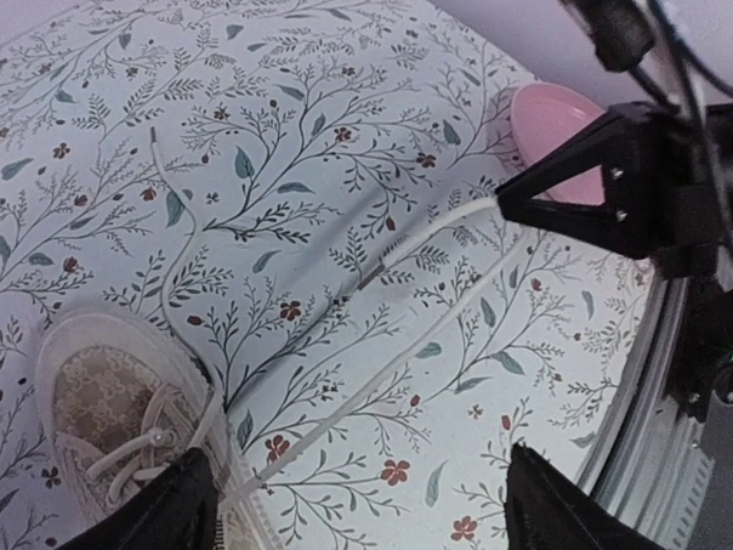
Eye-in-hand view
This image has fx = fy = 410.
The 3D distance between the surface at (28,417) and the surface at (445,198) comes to 350mm.
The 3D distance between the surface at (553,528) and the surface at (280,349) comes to 208mm.
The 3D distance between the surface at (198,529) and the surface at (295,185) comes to 260mm.
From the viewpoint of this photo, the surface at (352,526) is 218mm away.
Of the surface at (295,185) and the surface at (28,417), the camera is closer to the surface at (28,417).
